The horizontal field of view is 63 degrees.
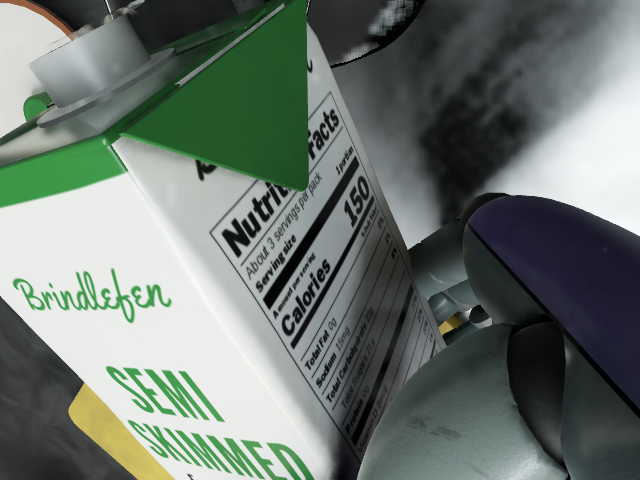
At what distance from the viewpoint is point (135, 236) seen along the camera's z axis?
83 millimetres

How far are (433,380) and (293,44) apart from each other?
0.232 feet

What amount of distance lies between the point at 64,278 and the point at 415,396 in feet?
0.222

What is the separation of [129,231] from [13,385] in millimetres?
569

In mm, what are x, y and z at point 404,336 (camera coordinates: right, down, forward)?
(23, 26, 141)

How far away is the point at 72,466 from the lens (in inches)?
22.91

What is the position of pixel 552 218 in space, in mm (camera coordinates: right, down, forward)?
(44, -4, 100)

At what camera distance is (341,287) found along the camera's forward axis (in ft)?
0.382

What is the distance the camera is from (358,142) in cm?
13.1

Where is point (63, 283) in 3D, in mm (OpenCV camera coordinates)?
(-49, 8, 101)

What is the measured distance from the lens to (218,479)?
0.137 metres

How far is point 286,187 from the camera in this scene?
102 mm

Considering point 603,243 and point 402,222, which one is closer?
point 603,243

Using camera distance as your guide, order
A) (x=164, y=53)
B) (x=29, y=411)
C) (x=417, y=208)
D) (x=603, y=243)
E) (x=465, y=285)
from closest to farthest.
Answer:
1. (x=603, y=243)
2. (x=164, y=53)
3. (x=465, y=285)
4. (x=417, y=208)
5. (x=29, y=411)

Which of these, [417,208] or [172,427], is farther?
[417,208]

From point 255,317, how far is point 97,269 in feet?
0.095

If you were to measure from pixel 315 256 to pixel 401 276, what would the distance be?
0.043 m

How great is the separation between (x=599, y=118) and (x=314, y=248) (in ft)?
0.558

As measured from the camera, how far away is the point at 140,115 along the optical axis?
0.076 meters

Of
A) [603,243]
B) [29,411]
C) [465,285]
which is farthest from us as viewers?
[29,411]

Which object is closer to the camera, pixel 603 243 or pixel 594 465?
pixel 594 465

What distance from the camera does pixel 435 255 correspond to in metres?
0.142

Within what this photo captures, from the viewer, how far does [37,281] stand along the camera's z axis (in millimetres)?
105
